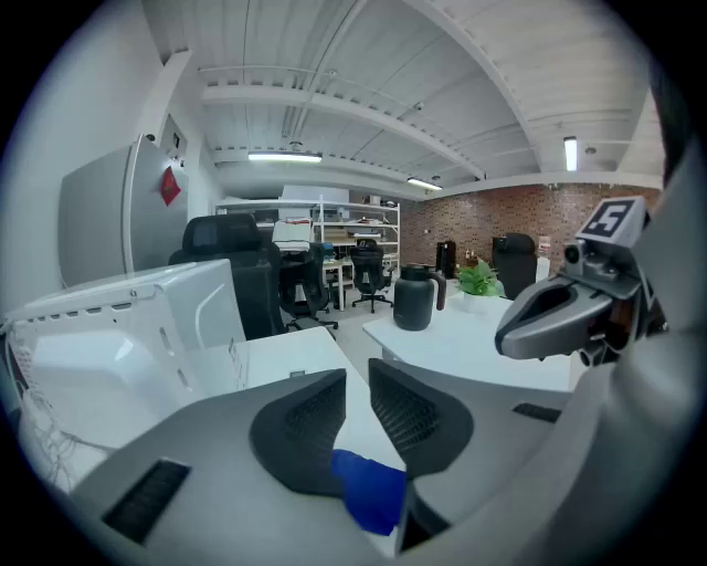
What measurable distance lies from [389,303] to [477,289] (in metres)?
2.305

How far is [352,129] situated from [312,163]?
119.1 centimetres

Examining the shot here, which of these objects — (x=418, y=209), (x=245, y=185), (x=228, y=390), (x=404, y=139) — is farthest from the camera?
(x=418, y=209)

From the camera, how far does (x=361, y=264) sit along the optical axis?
2379 mm

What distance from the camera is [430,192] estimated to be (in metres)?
4.710

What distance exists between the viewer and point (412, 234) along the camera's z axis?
545.9 centimetres

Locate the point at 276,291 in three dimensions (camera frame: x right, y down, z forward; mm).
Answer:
(-387, 55, 772)

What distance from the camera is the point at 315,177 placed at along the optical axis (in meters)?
3.194

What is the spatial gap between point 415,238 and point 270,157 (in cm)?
476.7

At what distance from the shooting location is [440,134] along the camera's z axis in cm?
211.7

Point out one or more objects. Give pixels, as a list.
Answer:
- cloth [369, 491]

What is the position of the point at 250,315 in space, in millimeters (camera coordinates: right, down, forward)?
(-491, 166, 692)

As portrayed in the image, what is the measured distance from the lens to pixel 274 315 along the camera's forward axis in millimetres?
753

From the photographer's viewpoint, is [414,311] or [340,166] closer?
[414,311]

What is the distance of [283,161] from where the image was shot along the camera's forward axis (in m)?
2.773

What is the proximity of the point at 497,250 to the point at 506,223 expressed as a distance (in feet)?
12.096

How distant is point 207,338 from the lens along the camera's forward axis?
158 mm

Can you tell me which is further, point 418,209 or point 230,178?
point 418,209
